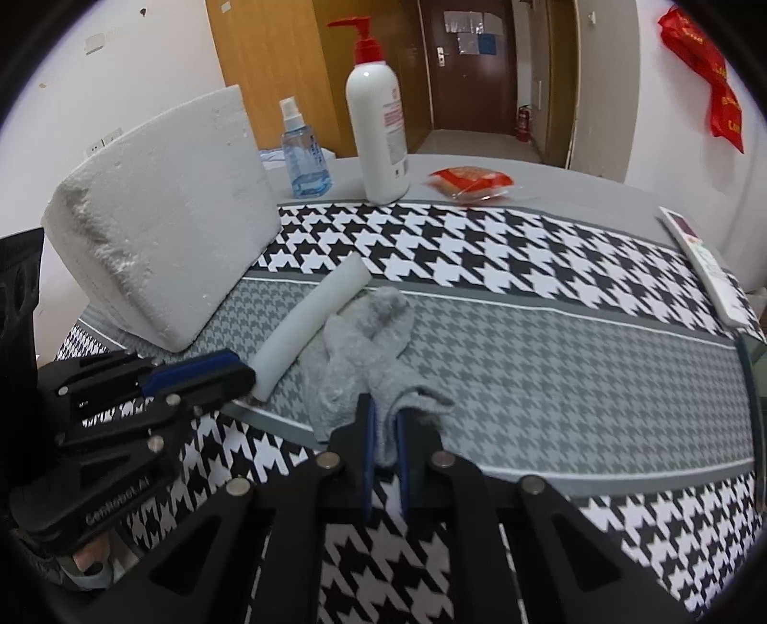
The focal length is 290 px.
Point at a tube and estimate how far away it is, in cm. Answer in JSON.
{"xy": [311, 326], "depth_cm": 16.8}
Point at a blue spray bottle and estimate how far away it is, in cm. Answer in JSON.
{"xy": [301, 154], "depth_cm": 28.7}
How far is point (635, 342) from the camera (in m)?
0.143
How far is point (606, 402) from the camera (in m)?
0.125
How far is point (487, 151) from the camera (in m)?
2.362
